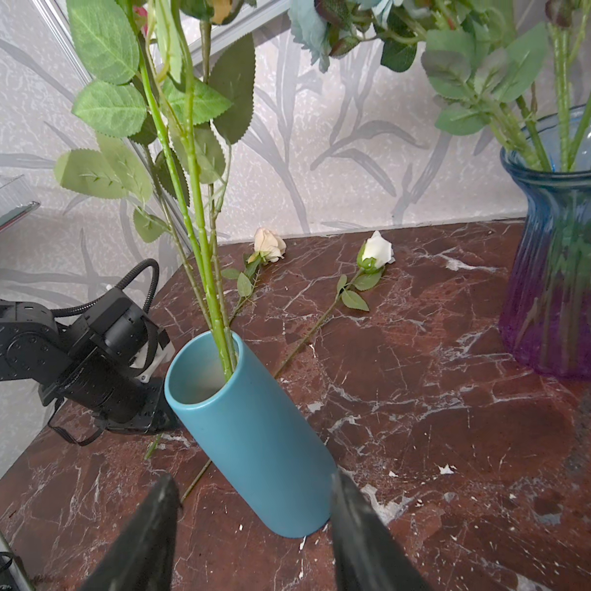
required jaw opening for the blue vase at pixel (240, 415) (centimeters):
7.9
measured depth of the blue vase at pixel (240, 415) (centimeters):
24.0
